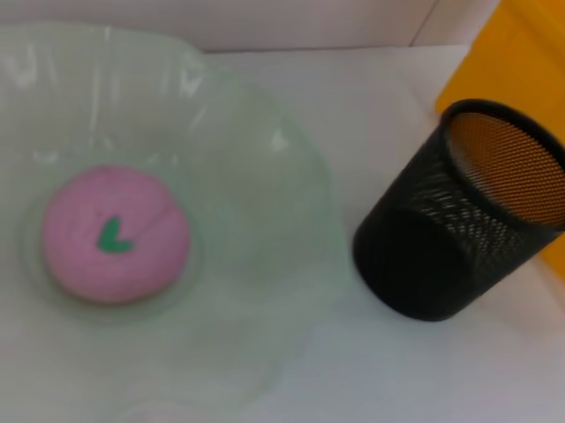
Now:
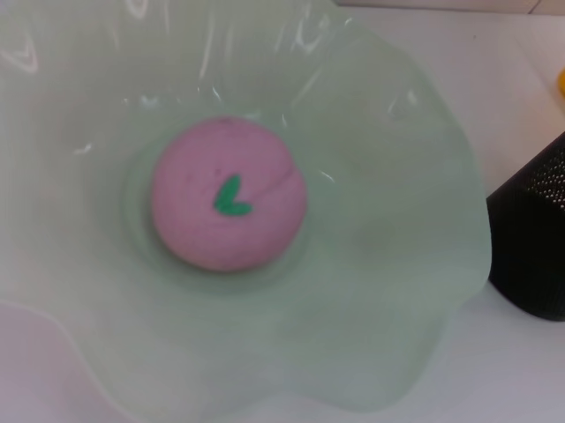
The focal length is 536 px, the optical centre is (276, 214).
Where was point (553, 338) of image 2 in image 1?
[431, 333]
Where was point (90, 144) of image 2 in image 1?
out of view
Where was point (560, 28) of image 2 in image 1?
[439, 55]
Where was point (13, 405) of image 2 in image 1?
out of view
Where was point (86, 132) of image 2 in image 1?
out of view
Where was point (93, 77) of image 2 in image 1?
out of view
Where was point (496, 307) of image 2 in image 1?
[377, 313]
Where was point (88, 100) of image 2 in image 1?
out of view
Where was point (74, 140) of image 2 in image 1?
out of view
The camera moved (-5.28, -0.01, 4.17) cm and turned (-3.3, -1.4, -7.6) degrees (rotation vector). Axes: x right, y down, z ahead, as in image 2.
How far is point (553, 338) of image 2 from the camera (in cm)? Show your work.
In image 1: (431, 333)
Lens distortion: small
Corrected for the turn = (431, 333) rotated by (3.3, 1.4, 7.6) degrees = (428, 322)
Disparity in x = 428 - 553 = -125 px
Pixels from centre = 428 - 276 = 152 px
Depth = (focal length · move right - pixels from centre · move ahead) / disparity = (536 · (-5.28) - 152 · 4.17) / (-125) = (-2830.08 - 633.84) / (-125) = -3463.92 / (-125) = 27.7 cm
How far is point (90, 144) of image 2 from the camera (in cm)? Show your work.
In image 1: out of view, so can't triangulate
Depth ≈ 24.6 cm
